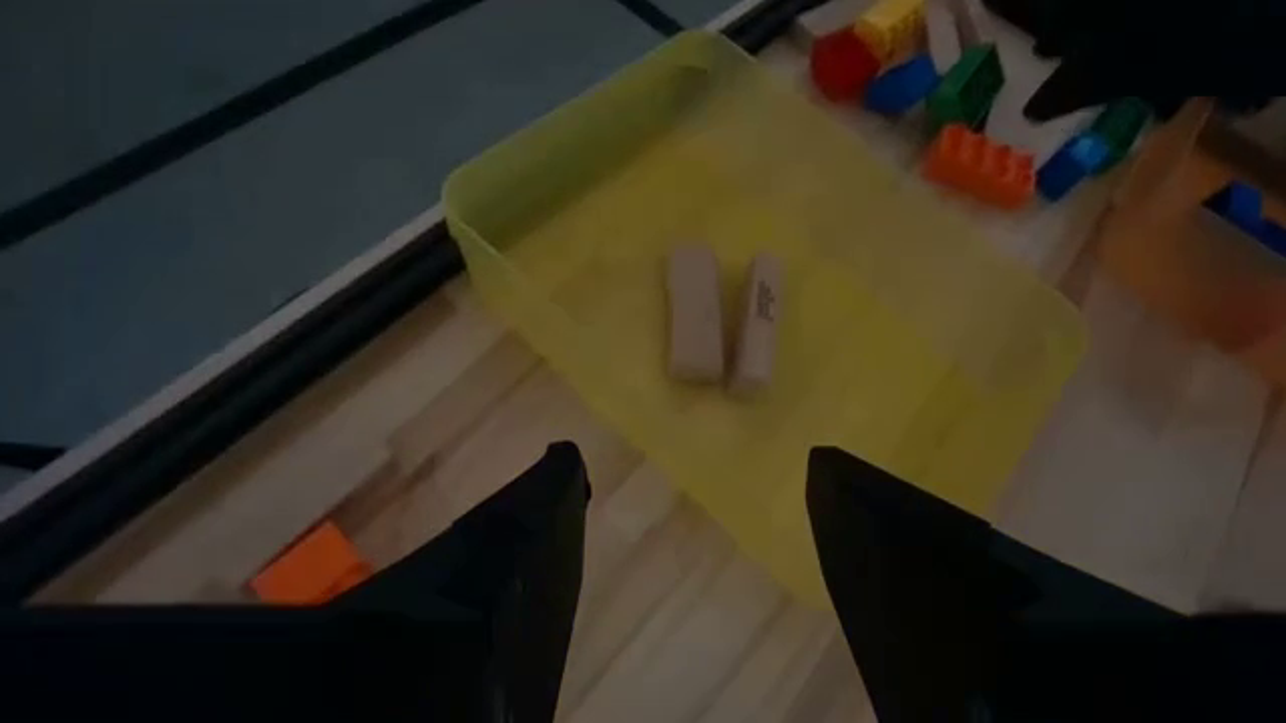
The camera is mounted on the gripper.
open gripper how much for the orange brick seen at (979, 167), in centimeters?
3.5cm
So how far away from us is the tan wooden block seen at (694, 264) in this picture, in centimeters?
33.9cm
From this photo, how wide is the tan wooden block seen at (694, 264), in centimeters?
2.5cm
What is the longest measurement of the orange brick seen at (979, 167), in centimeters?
7.0cm
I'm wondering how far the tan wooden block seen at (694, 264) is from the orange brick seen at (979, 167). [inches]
8.3in
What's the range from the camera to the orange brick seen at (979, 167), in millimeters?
409mm
